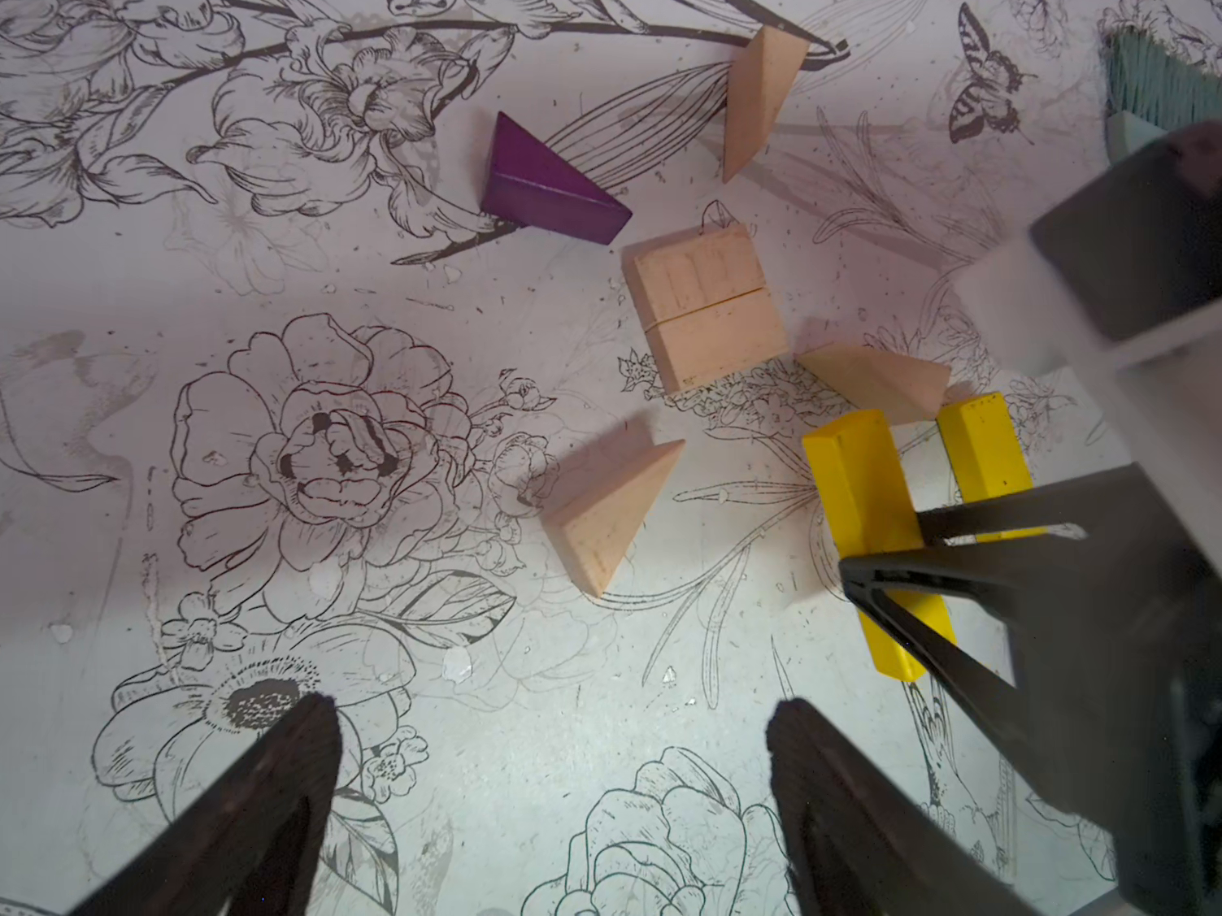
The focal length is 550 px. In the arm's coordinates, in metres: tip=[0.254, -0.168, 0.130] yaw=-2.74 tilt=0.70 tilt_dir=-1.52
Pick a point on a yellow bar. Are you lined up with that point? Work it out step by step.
Yellow bar: pixel (853, 453)
Where the gripper would land if lowered vertically: (471, 619)
Gap right in the image ≈ 0.130 m
Gap up in the image ≈ 0.056 m
Image right, in the arm's axes = (cos(yaw), sin(yaw)) = (cos(-2.74), sin(-2.74)) = (-0.920, -0.391)
Image up, in the arm's axes = (-sin(yaw), cos(yaw)) = (0.391, -0.920)
Move = gap right × image right + gap up × image up = 0.130 × (-0.920, -0.391) + 0.056 × (0.391, -0.920) = (-0.098, -0.102) m
Goal = tip + move = (0.254, -0.168) + (-0.098, -0.102) = (0.156, -0.270) m
Distance to move = √((-0.098)² + (-0.102)²) = 0.141 m
Lined up (within 0.02 m)? 0.141 ≥ 0.02, so no
